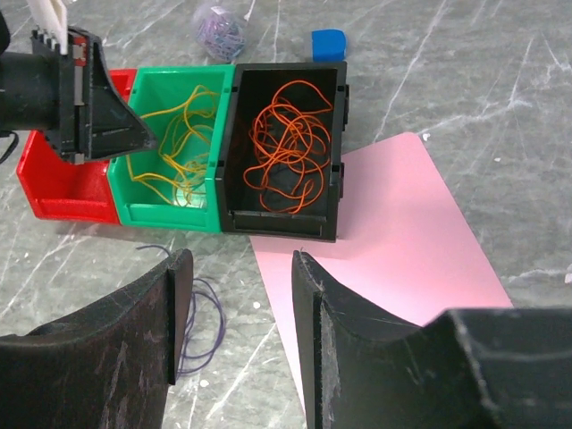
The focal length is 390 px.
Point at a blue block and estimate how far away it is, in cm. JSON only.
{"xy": [329, 39], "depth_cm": 48.5}
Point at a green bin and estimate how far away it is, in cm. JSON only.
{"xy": [166, 84], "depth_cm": 46.1}
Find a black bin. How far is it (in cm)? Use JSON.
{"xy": [250, 214], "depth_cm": 39.7}
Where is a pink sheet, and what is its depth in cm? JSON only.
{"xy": [406, 256], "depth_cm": 39.7}
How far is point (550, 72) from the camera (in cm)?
43.4
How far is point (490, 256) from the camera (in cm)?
38.0
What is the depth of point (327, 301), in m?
0.092
